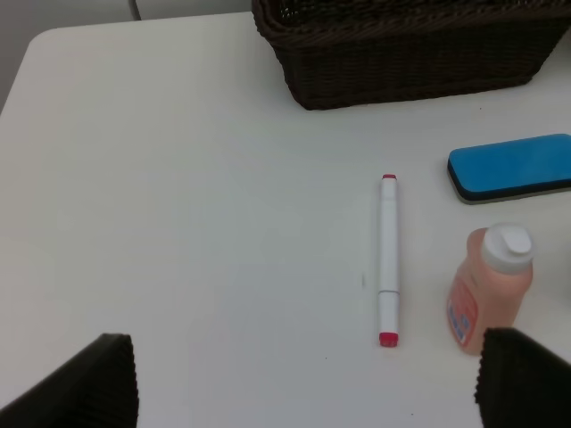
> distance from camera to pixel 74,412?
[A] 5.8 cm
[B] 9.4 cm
B
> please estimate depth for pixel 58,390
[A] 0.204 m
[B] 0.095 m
B
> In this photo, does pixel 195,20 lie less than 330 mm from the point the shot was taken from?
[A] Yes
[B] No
B
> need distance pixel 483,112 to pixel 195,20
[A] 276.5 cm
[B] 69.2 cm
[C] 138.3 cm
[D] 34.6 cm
D
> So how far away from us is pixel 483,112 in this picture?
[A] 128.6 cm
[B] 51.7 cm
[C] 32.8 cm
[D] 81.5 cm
B
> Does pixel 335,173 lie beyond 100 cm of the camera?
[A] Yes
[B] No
B
